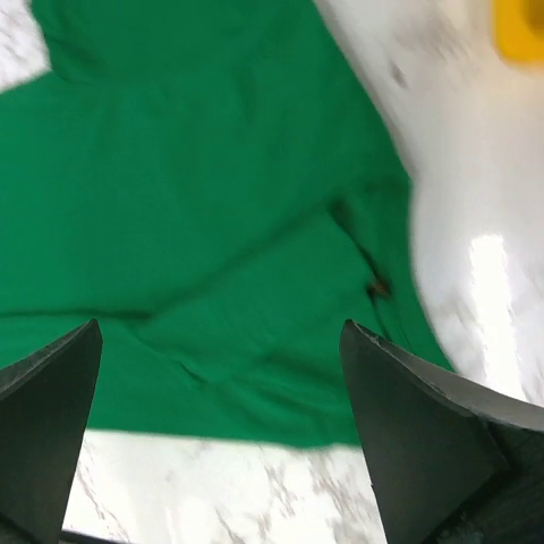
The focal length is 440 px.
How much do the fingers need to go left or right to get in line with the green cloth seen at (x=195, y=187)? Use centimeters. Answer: 2 cm to the left.
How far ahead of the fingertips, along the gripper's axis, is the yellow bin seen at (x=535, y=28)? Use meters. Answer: 0.15 m.
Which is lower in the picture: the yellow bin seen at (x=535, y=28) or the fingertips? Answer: The fingertips.
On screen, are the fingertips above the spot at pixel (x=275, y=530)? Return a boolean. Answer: True.
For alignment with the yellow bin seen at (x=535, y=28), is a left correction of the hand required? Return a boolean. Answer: False
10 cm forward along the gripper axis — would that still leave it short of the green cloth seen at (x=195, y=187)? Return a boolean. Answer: True
